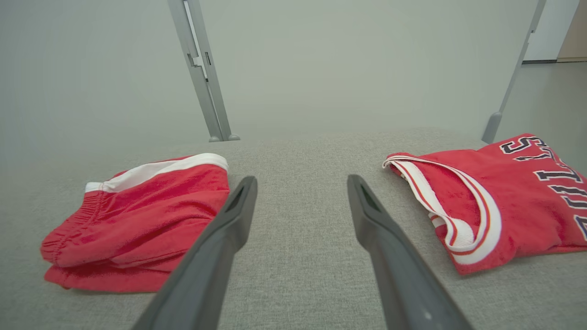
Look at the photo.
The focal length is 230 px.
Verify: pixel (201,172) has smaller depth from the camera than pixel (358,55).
Yep
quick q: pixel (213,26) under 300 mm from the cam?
Nope
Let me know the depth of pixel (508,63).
683 mm
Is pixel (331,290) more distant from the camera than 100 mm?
Yep
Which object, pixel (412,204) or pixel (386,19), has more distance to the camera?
Pixel (386,19)
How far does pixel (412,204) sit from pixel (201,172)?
244 mm
